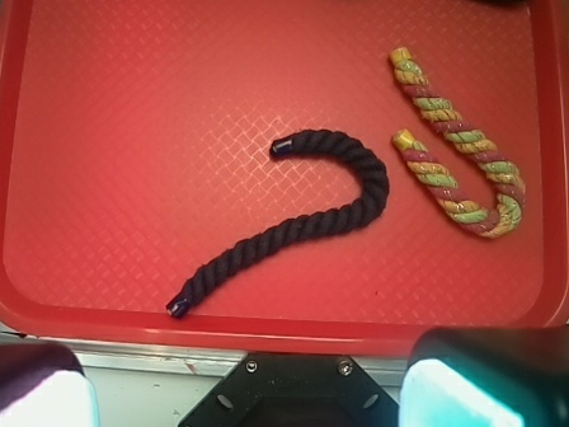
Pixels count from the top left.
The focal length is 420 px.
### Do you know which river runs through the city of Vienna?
The Danube runs through Vienna.

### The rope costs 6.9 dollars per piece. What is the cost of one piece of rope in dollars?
One piece of rope costs 6.9 dollars.

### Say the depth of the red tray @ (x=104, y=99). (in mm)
286 mm

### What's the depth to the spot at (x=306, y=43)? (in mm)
303 mm

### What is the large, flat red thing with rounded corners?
A red tray.

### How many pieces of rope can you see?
I can see two pieces of rope.

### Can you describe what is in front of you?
I see a red tray with a textured surface, holding a dark twisted rope near the middle and a multicoloured one bent into a U shape on the right. Parts of a gripper are visible along the bottom edge of the view.

